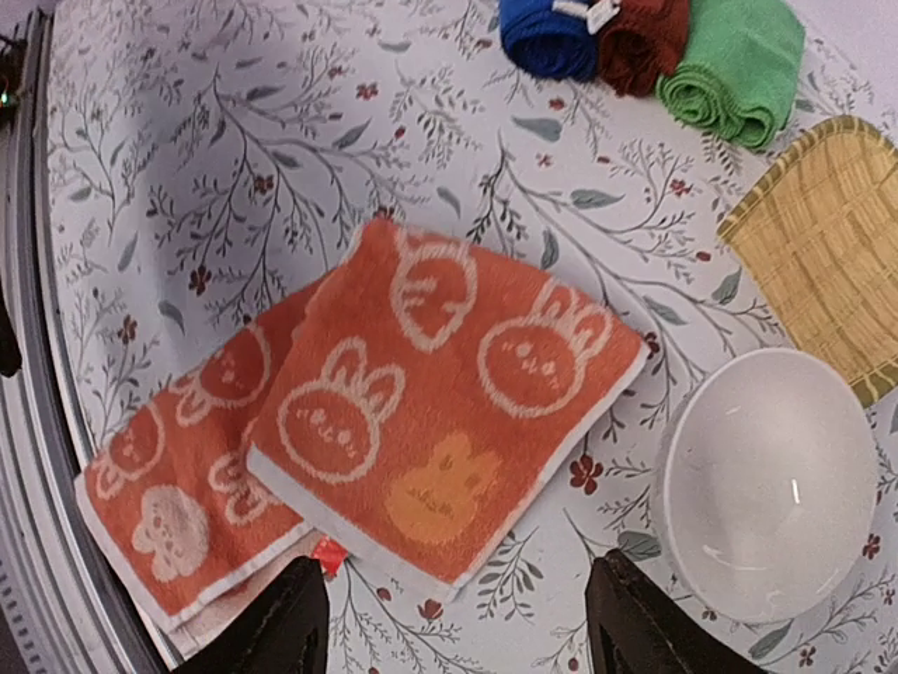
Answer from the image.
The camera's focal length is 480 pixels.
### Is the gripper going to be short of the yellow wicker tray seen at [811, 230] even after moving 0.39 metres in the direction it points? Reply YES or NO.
NO

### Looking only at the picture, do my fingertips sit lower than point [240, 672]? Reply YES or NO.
NO.

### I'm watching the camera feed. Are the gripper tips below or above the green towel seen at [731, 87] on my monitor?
In the photo, the gripper tips are below the green towel seen at [731, 87].

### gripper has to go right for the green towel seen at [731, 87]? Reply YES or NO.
YES

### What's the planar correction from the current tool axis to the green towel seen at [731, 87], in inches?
The in-plane displacement from the gripper axis to the green towel seen at [731, 87] amounts to 6.7 inches right and 4.9 inches up.

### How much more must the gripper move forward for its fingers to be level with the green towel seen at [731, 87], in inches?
Depth-wise, along the approach, the green towel seen at [731, 87] lies in front of the fingers by 8.3 inches.

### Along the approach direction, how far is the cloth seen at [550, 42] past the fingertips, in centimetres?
The fingertips would draw level with the cloth seen at [550, 42] after a forward move of 25.2 centimetres.

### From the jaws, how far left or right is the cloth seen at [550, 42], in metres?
The lateral offset of the cloth seen at [550, 42] from the gripper fingertips is 0.063 metres right.

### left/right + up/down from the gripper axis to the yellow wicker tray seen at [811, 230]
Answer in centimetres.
The alignment correction needed for the yellow wicker tray seen at [811, 230] in the gripper's frame is 22.6 centimetres right and 4.5 centimetres up.

